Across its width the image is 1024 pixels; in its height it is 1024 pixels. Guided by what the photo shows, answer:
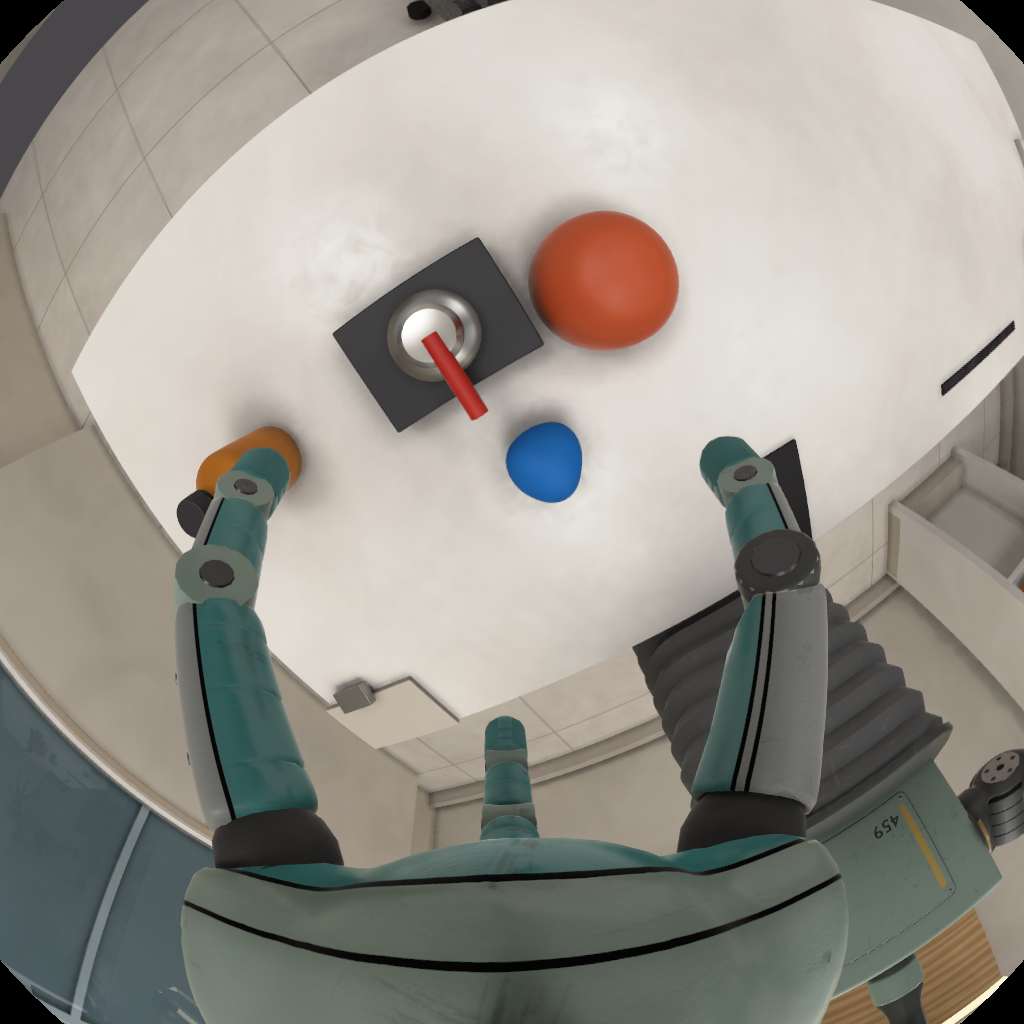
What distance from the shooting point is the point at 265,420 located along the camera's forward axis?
0.370 meters

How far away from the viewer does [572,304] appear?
277 millimetres

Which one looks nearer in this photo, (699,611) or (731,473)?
(731,473)

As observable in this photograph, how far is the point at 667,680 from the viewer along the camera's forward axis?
491 millimetres

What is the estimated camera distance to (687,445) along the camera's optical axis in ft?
1.323

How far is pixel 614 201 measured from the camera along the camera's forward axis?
11.69 inches

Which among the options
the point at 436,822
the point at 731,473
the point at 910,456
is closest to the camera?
the point at 731,473

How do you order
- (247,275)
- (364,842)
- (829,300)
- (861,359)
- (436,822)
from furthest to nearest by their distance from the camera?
(436,822) > (364,842) > (861,359) > (829,300) > (247,275)

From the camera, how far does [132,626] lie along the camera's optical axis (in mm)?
943

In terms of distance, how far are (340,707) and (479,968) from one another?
0.628 meters

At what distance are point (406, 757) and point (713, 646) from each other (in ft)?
6.396

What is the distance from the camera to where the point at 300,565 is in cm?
44.5

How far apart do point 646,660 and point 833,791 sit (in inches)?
14.04

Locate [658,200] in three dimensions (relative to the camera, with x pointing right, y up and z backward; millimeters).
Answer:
(140, 297, -295)

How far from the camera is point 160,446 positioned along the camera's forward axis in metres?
0.369

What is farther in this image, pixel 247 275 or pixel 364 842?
pixel 364 842

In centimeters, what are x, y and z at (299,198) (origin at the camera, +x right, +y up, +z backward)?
(-20.5, 30.2, -27.6)

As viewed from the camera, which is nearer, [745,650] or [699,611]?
[745,650]

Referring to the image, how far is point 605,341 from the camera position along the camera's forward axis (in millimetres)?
301

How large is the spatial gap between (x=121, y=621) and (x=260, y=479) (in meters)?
1.545

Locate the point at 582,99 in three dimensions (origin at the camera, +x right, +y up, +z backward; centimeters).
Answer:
(6.7, 39.5, -24.6)

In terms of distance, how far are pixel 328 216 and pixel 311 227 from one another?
0.020m

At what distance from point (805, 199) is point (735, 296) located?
17.5 cm
